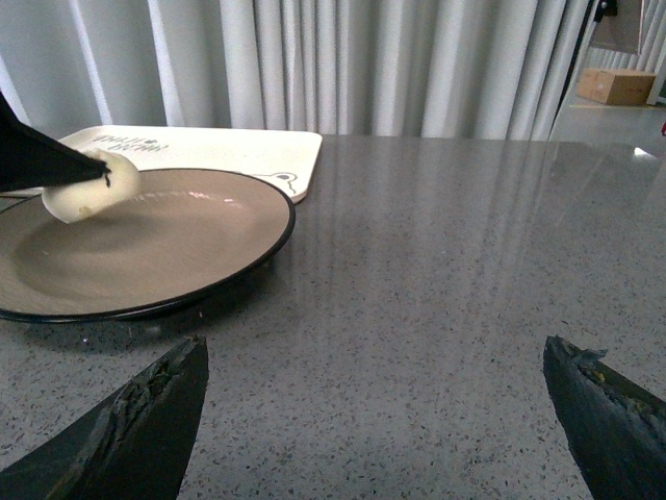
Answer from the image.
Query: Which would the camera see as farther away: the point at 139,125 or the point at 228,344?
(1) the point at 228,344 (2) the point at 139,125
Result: 2
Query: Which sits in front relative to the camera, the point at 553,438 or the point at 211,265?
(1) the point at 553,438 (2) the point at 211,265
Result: 1
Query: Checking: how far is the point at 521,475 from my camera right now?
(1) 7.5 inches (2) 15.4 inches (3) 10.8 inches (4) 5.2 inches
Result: 1
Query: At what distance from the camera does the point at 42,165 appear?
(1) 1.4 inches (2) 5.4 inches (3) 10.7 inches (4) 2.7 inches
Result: 3
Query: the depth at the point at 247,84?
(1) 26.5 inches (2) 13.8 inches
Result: 1
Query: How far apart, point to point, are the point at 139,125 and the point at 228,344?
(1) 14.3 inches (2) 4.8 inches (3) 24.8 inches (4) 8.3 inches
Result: 3
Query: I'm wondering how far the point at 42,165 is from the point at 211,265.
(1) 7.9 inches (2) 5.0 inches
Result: 2
